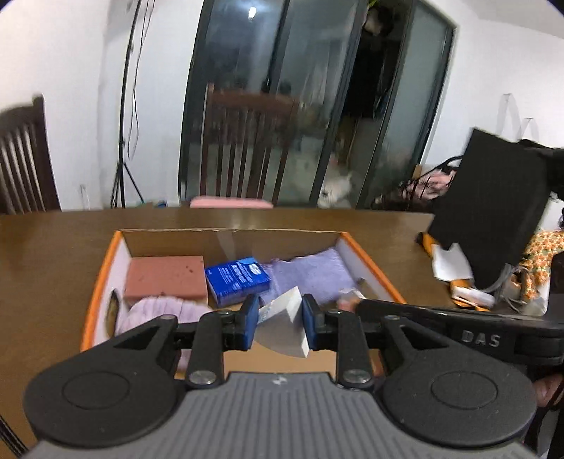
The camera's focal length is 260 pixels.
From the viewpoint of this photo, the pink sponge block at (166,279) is 29 centimetres away.
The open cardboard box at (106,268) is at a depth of 23 centimetres.
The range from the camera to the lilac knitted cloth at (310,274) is 35 centimetres.
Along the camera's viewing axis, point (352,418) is 4 centimetres out.
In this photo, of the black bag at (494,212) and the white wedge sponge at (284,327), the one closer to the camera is the white wedge sponge.
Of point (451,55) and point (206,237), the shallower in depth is point (206,237).
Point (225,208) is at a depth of 53 centimetres.
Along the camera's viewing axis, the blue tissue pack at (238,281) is 32 centimetres out.
